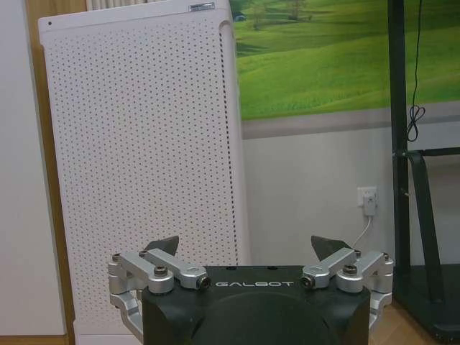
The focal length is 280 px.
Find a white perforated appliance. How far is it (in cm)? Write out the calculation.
Position in the image: (144, 165)
Edges: (59, 181), (241, 157)
Size in the image = √((241 − 59)² + (181 − 157)²) = 184 px
True size ≈ 55.9 cm
Distance from the camera = focal length × true size / size in the image = 280 × 55.9 / 184 = 85.1 cm
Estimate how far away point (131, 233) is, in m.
0.840
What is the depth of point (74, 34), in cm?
80.7
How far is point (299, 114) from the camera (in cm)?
126.8
